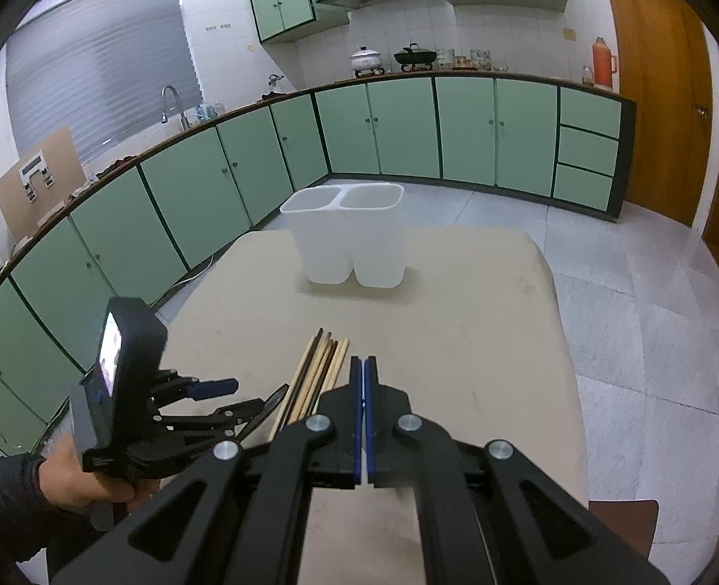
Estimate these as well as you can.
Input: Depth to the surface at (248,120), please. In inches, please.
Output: About 57.9in from the camera.
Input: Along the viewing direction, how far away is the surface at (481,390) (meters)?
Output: Around 0.258m.
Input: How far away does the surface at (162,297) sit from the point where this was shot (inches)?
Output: The surface at (162,297) sits about 54.6in away.
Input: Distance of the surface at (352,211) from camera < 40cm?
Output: yes
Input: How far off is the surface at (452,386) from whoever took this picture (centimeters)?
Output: 26.8cm.
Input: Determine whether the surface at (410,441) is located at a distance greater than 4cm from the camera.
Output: yes
